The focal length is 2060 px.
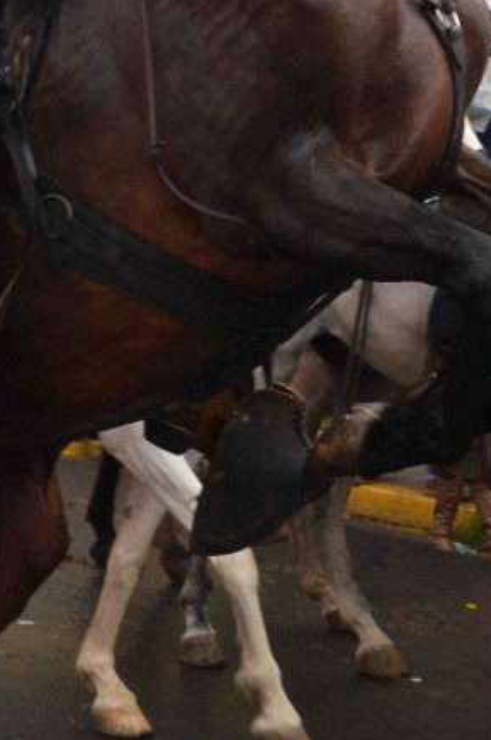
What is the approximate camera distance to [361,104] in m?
3.65

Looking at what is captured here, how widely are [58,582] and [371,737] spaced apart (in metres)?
2.41

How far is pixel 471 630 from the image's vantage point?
8.16 meters

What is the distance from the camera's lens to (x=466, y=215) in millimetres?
4103

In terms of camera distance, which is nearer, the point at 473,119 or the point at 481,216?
the point at 481,216

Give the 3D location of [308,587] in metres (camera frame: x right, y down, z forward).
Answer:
(0.23, 0.81, 7.82)

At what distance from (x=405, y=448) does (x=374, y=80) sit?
27.4 inches

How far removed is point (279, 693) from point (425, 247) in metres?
2.94

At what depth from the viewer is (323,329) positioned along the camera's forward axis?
25.1ft

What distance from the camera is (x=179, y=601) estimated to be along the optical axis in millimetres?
8409

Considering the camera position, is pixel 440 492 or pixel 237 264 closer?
pixel 237 264

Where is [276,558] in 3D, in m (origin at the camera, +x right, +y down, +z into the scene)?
(0.14, 0.85, 9.45)

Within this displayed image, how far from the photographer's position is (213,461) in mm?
4206

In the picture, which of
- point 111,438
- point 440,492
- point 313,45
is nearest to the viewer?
point 313,45

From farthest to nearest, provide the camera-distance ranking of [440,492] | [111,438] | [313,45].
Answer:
[440,492], [111,438], [313,45]

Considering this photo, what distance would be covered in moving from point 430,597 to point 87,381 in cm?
488

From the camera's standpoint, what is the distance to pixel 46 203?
3.90 meters

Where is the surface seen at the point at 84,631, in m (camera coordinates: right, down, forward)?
(-0.61, 0.98, 7.84)

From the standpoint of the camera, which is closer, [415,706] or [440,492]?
[415,706]

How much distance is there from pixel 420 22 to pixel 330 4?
0.19 m

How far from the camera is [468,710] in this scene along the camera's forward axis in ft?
23.0

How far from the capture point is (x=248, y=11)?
12.0 feet

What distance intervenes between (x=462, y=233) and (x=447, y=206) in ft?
1.74
